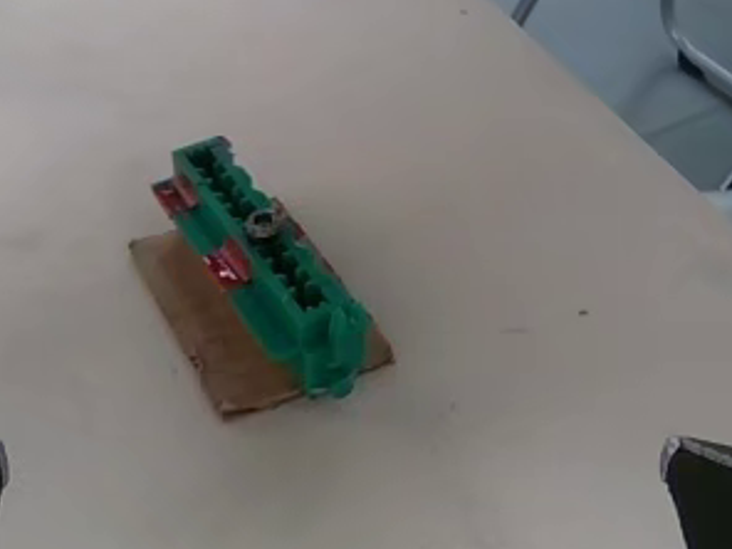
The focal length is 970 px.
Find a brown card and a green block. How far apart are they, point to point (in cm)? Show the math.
Brown card: pixel (243, 382), depth ≈ 14.1 cm
Green block: pixel (297, 307), depth ≈ 13.2 cm
Difference in the image plane ≈ 1.2 cm
Depth difference = 14.1 - 13.2 = 0.9 cm
Straight-line distance = √(difference in the image plane² + depth difference²) = √(1.2² + 0.9²) = 1.5 cm
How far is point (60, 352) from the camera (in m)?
0.147
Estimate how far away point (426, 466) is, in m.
0.131
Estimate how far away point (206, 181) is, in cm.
14.9
